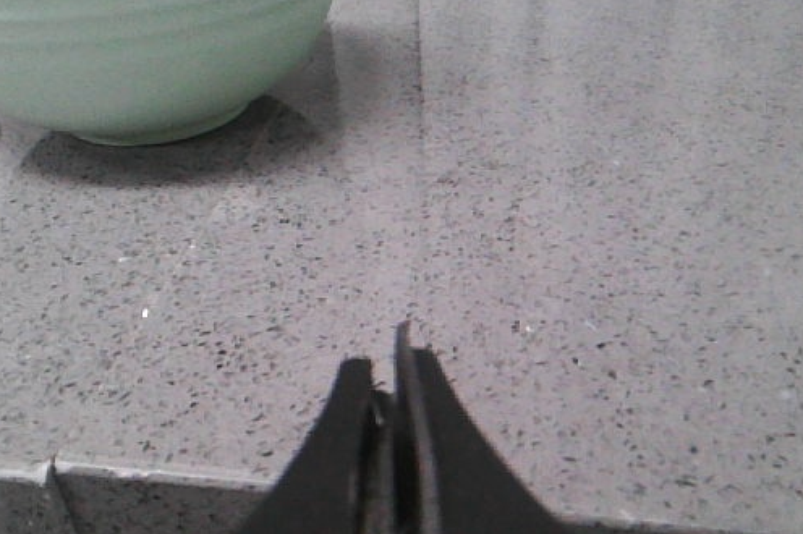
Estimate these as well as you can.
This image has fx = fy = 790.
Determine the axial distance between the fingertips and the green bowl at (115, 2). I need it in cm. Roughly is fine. 17 cm
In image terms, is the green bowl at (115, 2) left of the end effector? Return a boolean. true
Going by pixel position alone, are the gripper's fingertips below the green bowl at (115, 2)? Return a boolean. true
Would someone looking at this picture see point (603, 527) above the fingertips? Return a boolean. false
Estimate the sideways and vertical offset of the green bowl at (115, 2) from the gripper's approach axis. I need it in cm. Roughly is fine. 9 cm left, 4 cm up
